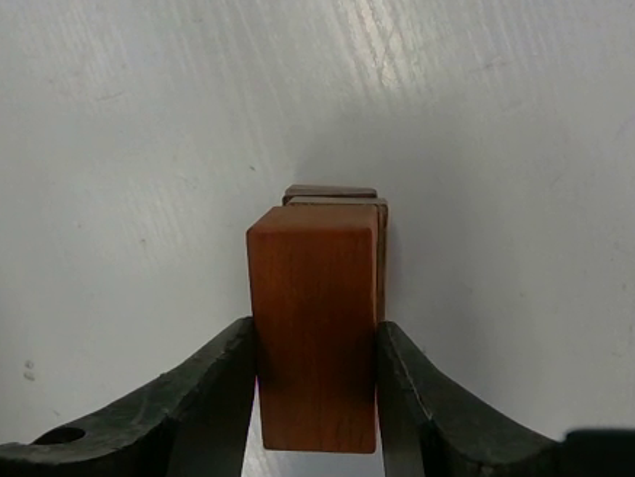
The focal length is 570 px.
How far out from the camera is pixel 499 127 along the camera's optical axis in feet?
0.64

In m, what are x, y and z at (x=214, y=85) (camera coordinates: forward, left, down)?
(0.203, 0.036, -0.054)

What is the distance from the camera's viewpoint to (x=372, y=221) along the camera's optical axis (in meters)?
0.14

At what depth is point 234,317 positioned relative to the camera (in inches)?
8.67

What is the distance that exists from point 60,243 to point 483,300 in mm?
162

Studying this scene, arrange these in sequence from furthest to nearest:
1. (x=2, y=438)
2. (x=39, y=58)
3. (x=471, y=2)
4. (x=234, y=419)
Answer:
(x=2, y=438), (x=39, y=58), (x=471, y=2), (x=234, y=419)

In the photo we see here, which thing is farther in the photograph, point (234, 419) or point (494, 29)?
point (494, 29)

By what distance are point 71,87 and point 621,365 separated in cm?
22.6

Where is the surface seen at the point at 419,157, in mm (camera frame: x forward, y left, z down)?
(200, -36, -28)

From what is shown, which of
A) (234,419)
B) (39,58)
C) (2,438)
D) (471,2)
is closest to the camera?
(234,419)

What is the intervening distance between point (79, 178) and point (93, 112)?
0.082 ft

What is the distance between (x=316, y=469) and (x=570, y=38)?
7.31 inches

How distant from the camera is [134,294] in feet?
0.73

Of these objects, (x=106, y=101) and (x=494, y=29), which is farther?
(x=106, y=101)

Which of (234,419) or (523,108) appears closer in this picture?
(234,419)

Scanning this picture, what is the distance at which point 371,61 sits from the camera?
0.20m

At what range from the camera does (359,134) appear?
0.20 m

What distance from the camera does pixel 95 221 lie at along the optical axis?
21.9 cm

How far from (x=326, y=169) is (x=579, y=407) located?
132mm

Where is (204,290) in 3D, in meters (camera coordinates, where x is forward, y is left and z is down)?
(0.219, 0.043, 0.020)

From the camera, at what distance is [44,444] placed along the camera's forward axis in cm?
7.4

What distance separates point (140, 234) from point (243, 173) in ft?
0.15

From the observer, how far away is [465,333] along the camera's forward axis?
21.1 cm
